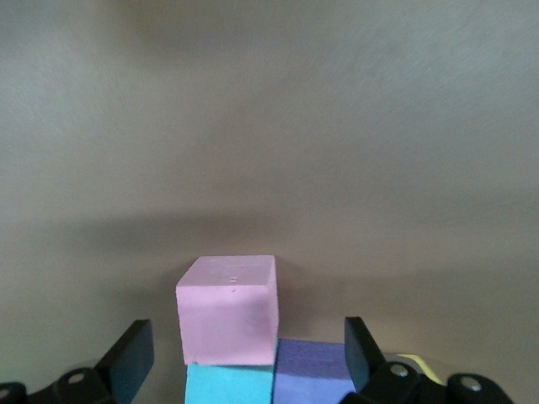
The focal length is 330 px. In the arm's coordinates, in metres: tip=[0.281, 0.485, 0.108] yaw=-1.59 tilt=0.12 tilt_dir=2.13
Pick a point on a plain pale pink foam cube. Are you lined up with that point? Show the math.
Plain pale pink foam cube: at (225, 294)
Where the gripper would land: (264, 271)
Error right in the picture ~ -0.025 m
Error up in the picture ~ -0.010 m
Picture right, in the arm's axes = (cos(yaw), sin(yaw)) = (cos(-1.59), sin(-1.59)) = (-0.019, -1.000)
Picture up, in the arm's axes = (-sin(yaw), cos(yaw)) = (1.000, -0.019)
Move = error right * picture right + error up * picture up = -0.025 * (-0.019, -1.000) + (-0.010) * (1.000, -0.019) = (-0.010, 0.025) m
Target = tip + move = (0.281, 0.485) + (-0.010, 0.025) = (0.271, 0.510) m
Distance to move = sqrt((-0.010)**2 + 0.025**2) = 0.027 m
Lined up (within 0.02 m)? 0.027 >= 0.02, so no
